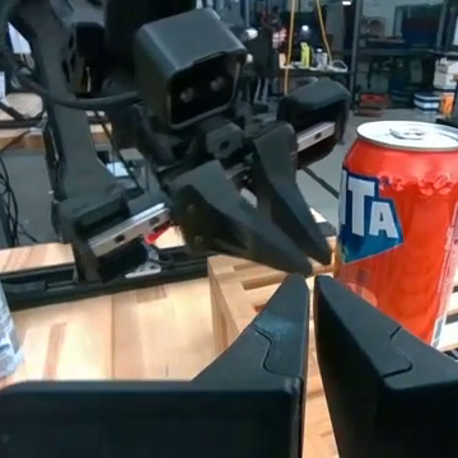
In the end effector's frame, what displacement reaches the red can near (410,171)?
The red can is 46mm right, 15mm up and 81mm forward.
